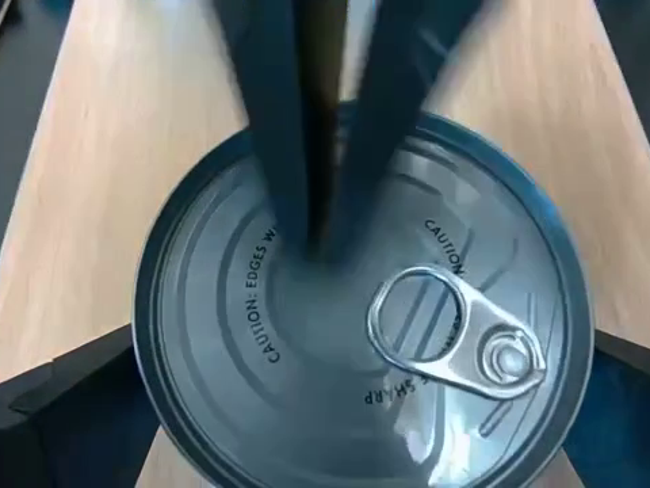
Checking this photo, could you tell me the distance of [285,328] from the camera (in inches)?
3.26

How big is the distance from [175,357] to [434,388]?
48 mm

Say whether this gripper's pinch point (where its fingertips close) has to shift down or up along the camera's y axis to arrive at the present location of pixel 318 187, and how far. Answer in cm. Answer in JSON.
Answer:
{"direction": "up", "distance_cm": 3.0}

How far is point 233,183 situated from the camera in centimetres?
8.8

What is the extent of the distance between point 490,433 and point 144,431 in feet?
0.214

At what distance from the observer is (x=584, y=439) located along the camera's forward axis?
84 mm

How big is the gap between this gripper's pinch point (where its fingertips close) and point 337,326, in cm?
2.8

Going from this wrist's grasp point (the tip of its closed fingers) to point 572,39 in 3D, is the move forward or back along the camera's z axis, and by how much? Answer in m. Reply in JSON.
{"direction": "forward", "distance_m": 0.032}

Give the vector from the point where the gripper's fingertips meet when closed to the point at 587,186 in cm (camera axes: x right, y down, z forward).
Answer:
(6.5, -3.6, 1.1)

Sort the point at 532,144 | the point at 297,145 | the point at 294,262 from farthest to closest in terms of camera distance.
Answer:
the point at 532,144
the point at 294,262
the point at 297,145

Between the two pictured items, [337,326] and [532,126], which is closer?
[337,326]

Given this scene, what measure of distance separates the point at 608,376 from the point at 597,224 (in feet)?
0.172

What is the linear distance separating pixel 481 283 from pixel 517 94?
79 mm

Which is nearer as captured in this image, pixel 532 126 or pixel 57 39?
pixel 532 126

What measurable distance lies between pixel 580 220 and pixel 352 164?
3.17 inches

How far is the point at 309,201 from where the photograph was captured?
0.074 m

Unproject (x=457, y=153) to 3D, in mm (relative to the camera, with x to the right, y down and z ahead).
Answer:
(26, -18, 87)

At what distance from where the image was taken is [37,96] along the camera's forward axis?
1.084 ft

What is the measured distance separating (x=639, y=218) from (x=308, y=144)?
9.9 centimetres

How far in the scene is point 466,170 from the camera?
0.288 ft

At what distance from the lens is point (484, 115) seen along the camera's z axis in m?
0.132

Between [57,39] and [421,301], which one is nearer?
[421,301]

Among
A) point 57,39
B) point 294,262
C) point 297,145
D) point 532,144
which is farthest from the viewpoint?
point 57,39

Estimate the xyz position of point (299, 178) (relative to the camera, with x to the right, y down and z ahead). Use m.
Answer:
(-0.004, -0.010, 0.070)

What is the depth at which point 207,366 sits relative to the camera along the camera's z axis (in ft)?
0.265

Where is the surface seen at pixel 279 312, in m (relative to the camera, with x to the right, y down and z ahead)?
(-0.009, 0.013, 0.084)

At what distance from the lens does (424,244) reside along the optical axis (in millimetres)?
86
